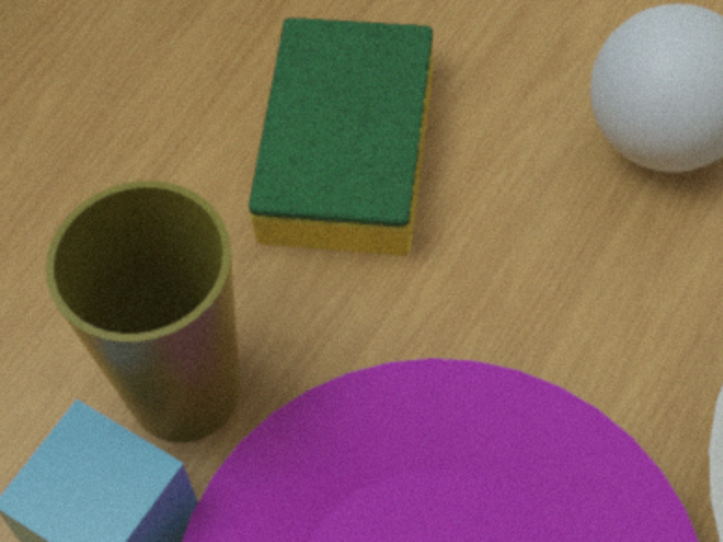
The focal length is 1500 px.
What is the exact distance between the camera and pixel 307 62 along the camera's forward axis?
2.256ft

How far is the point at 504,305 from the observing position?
25.77 inches

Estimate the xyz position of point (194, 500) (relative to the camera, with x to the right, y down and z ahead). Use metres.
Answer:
(-0.067, 0.092, 0.598)

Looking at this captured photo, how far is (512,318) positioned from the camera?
0.65 m

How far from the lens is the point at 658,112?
0.63m

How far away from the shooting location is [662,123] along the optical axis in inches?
24.94

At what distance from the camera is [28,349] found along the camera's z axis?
655mm

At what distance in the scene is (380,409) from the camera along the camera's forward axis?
618 millimetres

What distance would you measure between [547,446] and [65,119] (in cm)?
28.2

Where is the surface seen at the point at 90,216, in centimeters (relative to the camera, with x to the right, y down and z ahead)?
(-10.2, -2.1, 56.1)

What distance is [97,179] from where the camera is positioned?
69.9 centimetres

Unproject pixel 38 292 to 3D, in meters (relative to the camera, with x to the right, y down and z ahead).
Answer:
(-0.145, 0.010, 0.670)

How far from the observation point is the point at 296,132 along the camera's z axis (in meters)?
0.67
